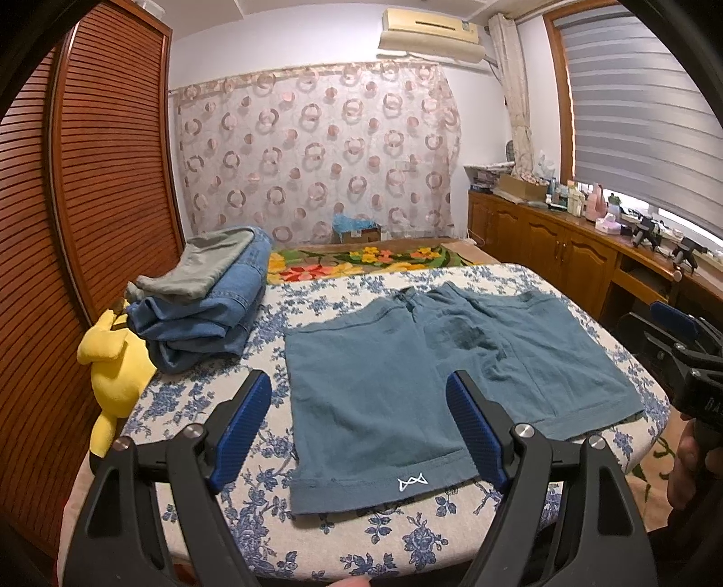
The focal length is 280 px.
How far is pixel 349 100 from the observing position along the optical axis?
1.72m

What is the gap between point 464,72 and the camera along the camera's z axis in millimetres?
1641

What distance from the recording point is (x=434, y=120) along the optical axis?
1834 millimetres

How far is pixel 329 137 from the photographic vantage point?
1.85 m

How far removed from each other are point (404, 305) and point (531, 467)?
34.9 cm

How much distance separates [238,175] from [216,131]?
436mm

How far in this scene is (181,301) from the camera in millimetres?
287

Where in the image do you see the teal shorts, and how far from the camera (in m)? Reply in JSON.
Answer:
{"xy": [389, 384], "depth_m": 0.284}

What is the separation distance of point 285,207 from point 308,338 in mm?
1922

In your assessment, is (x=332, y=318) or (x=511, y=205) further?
(x=511, y=205)

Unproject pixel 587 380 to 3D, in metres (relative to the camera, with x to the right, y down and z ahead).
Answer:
(0.272, 0.095, 0.237)

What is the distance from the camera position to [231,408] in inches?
3.21

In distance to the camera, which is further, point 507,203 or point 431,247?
point 507,203

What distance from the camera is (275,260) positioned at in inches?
55.05

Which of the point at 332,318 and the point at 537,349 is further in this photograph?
the point at 332,318

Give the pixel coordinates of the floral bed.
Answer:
(407, 542)

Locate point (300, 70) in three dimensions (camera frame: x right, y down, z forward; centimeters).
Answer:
(-45.1, -175.5, 153.6)

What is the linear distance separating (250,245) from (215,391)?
0.822 ft

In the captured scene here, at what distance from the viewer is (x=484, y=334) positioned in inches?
12.50
